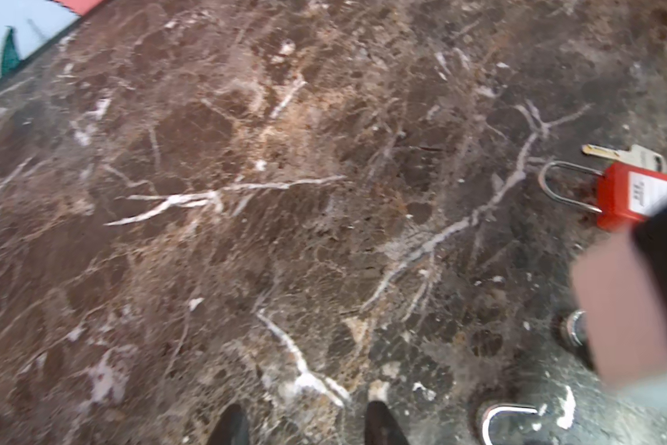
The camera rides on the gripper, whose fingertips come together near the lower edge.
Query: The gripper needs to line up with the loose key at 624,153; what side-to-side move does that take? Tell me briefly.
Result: Roughly 0.231m to the right.
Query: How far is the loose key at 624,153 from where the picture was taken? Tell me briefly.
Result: Somewhere near 0.280m.
